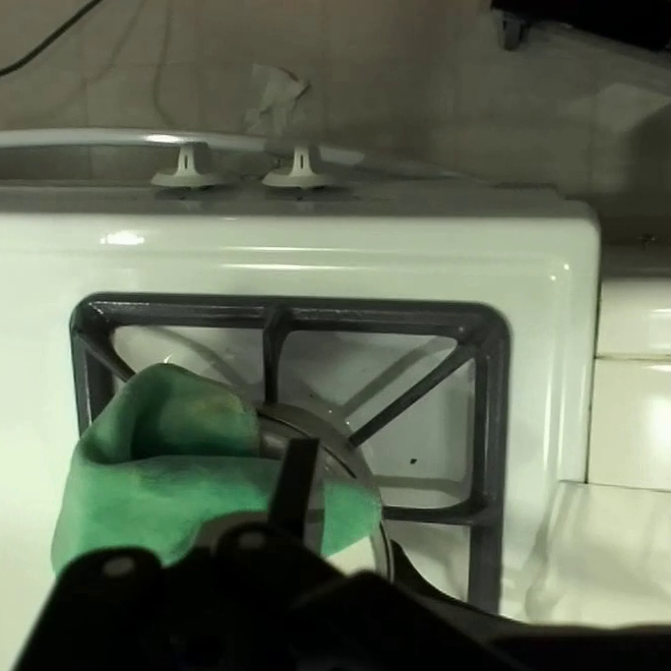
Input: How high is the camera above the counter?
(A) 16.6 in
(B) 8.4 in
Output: A
